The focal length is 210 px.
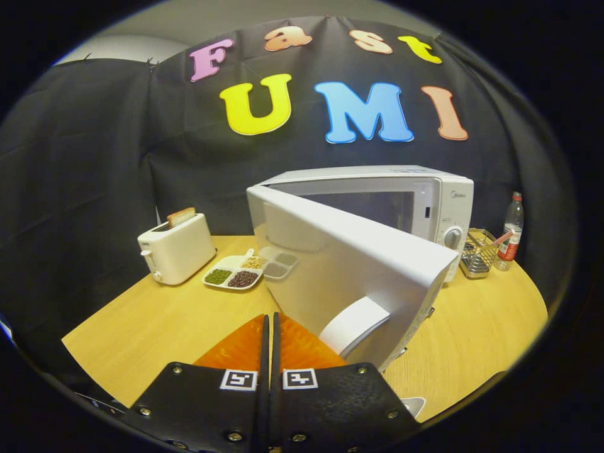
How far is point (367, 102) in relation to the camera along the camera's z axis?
23.95 inches

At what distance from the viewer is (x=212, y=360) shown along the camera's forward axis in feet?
0.241

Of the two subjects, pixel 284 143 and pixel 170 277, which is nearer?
pixel 170 277

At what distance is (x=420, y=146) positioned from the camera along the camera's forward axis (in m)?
0.632

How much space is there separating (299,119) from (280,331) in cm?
77.2

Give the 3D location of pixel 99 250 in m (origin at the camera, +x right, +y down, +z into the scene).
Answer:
(-0.765, 0.098, 0.495)

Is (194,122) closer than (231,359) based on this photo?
No

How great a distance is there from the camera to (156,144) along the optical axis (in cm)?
71.3

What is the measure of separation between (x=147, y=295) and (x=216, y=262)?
23.9 centimetres

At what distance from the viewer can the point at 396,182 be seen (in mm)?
285

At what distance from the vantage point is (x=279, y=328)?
117 millimetres

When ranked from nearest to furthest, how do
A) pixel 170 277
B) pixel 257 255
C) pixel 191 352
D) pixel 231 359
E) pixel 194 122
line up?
1. pixel 231 359
2. pixel 191 352
3. pixel 170 277
4. pixel 257 255
5. pixel 194 122

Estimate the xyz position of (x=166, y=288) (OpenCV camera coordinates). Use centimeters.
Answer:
(-34.4, 18.3, 42.4)

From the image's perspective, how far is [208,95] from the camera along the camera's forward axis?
662 millimetres

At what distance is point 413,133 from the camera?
62.1 cm

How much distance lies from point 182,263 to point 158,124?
0.791 meters

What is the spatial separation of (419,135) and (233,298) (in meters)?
0.856

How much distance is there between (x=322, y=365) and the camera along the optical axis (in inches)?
3.07

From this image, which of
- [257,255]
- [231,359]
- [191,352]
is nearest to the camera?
[231,359]

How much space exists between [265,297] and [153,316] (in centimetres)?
25.7

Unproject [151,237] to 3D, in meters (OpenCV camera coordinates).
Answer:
(-0.348, 0.026, 0.387)

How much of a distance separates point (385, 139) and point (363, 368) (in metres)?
0.785
